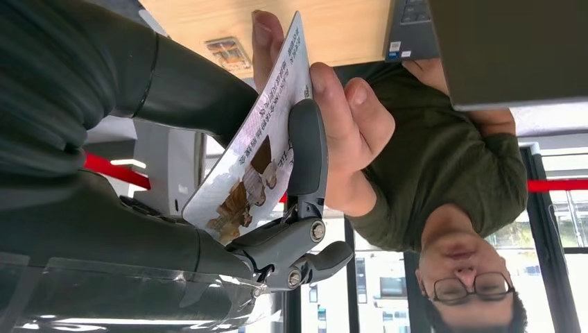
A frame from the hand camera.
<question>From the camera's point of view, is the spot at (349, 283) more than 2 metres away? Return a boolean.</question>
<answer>True</answer>
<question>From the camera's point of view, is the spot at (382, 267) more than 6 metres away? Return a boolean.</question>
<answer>False</answer>
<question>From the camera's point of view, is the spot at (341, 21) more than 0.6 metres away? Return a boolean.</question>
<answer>False</answer>
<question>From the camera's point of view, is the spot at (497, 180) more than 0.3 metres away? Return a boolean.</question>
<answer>True</answer>
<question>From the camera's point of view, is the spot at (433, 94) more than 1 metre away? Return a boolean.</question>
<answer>False</answer>
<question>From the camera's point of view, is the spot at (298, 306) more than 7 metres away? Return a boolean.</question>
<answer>False</answer>
